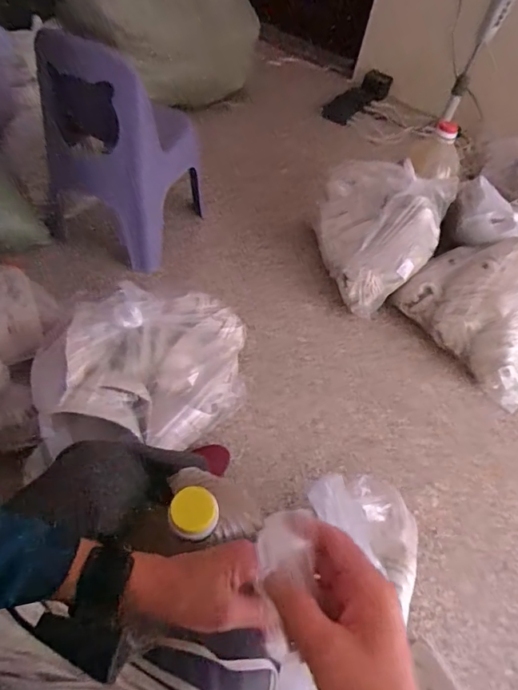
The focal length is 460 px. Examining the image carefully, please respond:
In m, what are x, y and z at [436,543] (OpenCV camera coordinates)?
(0.380, 0.424, 0.990)

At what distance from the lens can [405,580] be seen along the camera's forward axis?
785 mm

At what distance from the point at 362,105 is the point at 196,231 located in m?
1.025

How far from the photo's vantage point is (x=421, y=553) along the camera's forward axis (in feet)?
3.201

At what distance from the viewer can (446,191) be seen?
1.288 meters

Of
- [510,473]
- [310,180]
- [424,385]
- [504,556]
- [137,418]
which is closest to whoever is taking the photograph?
[137,418]

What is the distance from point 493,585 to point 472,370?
55.4 cm

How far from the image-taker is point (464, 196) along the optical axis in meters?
1.390

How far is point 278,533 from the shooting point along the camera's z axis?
341 millimetres

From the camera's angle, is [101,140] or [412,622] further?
[101,140]

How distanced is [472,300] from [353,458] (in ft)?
1.764

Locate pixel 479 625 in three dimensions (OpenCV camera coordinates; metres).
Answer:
(0.425, 0.542, 0.894)

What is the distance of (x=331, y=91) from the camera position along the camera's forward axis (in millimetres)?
2011

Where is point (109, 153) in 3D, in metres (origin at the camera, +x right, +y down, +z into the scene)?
(-0.396, -0.506, 1.224)

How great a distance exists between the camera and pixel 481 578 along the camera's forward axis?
95.0cm

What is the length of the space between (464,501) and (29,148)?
1.425 m

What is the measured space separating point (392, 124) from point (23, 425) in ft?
6.165

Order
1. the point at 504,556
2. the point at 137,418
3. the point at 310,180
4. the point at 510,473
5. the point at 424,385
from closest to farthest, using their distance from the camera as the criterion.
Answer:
the point at 137,418, the point at 504,556, the point at 510,473, the point at 424,385, the point at 310,180

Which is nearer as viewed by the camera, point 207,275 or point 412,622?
point 412,622

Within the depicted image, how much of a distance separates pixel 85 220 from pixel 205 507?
3.587ft

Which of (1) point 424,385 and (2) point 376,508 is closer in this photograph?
(2) point 376,508

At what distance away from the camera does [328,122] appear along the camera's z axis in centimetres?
200.3

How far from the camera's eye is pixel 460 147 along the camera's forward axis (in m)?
2.061
